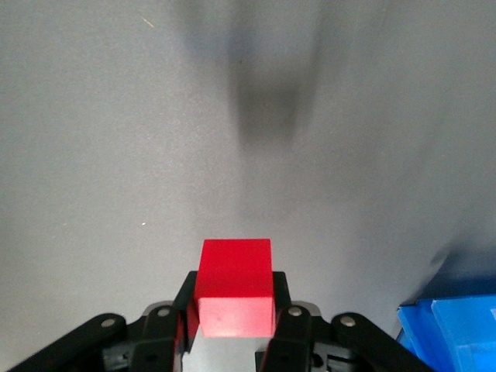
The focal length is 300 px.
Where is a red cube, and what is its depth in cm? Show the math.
Position in the image: (235, 287)
Edges: (234, 239), (234, 336)
Apparent span = 336 - 239 = 97 px
Real span ≈ 4.6 cm
Depth = focal length × real span / apparent span = 300 × 4.6 / 97 = 14.2 cm
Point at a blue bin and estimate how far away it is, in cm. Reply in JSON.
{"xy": [452, 328], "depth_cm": 27.9}
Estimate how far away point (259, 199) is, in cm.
24.5
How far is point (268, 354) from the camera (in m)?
0.087
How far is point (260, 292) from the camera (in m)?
0.129
